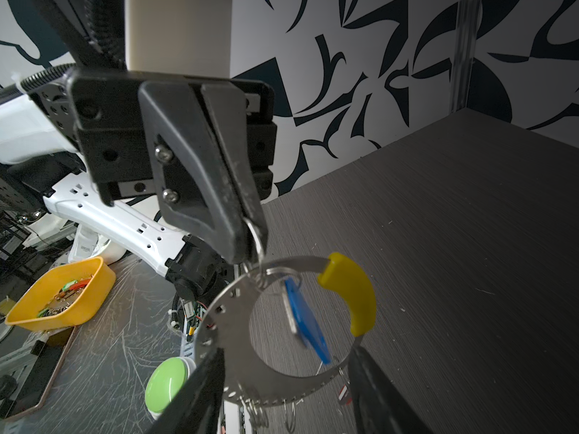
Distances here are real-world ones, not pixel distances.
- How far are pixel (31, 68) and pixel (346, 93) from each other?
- About 0.679 metres
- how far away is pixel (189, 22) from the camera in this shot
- About 0.114 metres
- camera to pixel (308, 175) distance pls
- About 0.766 metres
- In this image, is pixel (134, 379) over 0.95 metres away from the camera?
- No
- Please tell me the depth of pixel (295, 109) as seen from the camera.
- About 0.642 metres
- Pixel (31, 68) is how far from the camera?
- About 0.474 metres
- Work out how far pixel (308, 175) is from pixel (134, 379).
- About 0.616 metres
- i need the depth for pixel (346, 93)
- About 0.652 metres
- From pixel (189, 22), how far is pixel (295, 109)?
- About 0.562 metres
